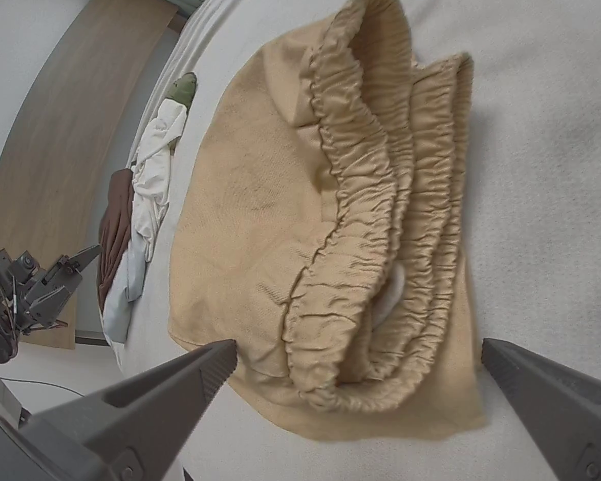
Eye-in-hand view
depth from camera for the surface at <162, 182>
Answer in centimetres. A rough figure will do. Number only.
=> 42
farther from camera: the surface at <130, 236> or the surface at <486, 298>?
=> surface at <130, 236>
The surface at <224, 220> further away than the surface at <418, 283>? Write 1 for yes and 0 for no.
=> 1
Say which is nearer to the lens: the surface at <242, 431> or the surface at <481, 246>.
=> surface at <481, 246>
